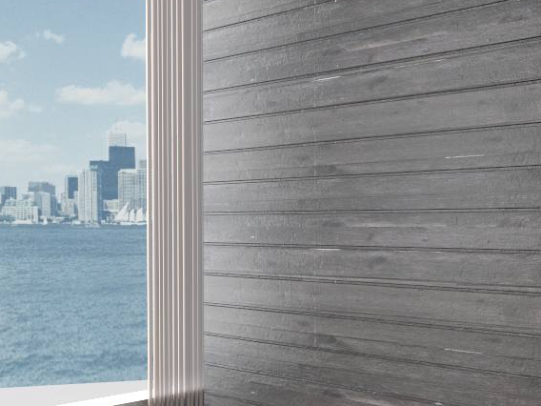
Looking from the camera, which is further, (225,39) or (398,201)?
(225,39)

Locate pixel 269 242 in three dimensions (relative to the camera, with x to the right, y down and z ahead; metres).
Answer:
(0.00, 0.15, 3.29)

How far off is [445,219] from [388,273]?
295 millimetres

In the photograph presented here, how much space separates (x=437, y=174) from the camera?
2724 millimetres

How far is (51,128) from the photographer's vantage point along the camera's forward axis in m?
31.8

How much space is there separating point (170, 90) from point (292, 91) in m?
1.01

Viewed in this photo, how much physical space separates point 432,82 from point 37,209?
3027cm

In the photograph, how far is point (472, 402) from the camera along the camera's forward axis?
261 cm

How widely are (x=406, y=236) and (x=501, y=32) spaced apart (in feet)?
2.36

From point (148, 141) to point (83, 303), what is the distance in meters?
29.0

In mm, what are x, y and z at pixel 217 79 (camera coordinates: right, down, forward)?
(-215, -505, 3521)

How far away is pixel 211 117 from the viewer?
140 inches

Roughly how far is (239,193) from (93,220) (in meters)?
29.4

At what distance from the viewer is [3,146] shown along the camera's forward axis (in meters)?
31.4

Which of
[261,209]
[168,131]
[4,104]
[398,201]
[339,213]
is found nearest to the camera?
[398,201]

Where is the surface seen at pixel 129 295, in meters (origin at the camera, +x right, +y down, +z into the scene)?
(-5.36, 3.54, 32.34)

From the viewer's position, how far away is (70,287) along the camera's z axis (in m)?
31.8

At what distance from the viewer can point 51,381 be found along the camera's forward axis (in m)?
31.6

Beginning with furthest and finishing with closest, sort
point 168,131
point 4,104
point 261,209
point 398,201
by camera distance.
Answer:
point 4,104
point 168,131
point 261,209
point 398,201

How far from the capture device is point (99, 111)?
3223 cm

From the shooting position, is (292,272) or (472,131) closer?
(472,131)

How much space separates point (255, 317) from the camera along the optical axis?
3.34m

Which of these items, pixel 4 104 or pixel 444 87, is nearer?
pixel 444 87
